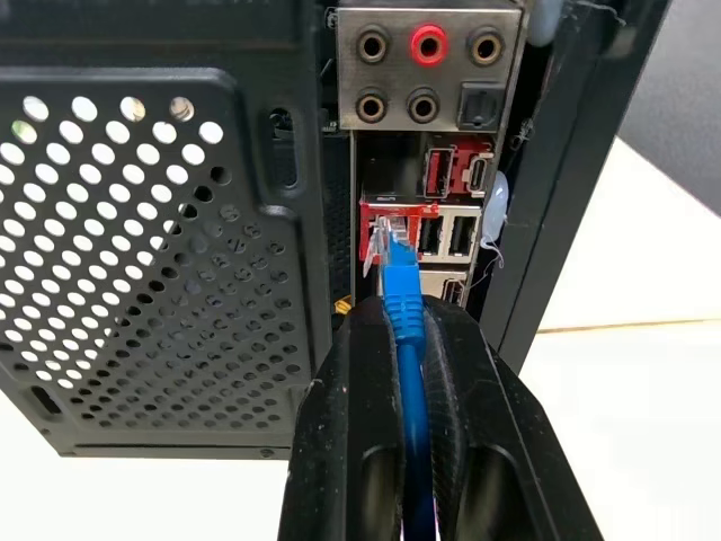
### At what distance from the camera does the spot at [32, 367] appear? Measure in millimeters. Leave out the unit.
151

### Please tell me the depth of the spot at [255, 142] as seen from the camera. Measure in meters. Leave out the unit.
0.103

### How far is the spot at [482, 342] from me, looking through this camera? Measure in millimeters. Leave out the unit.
72

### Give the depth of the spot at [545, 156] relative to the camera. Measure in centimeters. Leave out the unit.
10.6

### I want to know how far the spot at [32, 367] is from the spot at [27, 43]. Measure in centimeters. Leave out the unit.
11.1

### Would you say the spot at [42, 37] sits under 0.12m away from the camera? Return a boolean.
True

